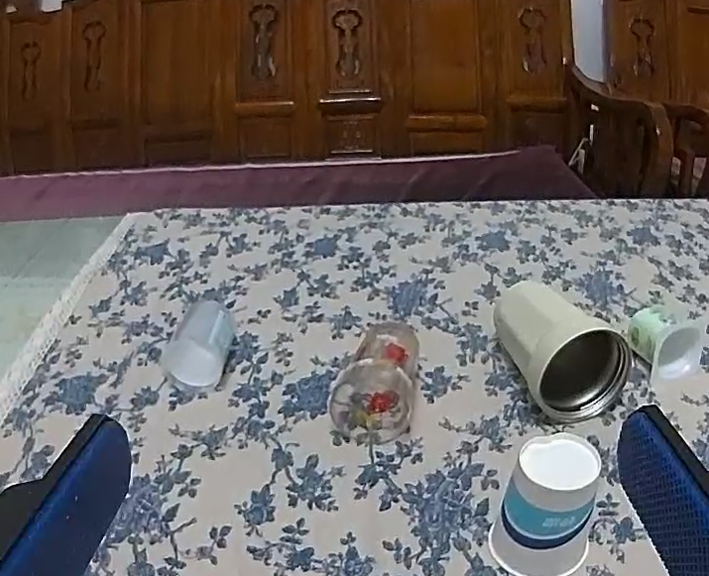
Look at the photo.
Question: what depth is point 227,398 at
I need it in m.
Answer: Maybe 0.548 m.

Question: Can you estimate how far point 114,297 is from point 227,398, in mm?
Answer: It's about 258 mm.

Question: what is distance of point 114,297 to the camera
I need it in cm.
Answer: Estimated at 71.2 cm.

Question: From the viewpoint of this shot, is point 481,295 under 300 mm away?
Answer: no

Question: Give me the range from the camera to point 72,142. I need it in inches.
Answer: Around 61.2 in.

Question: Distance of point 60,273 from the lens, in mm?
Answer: Somewhere near 770 mm.

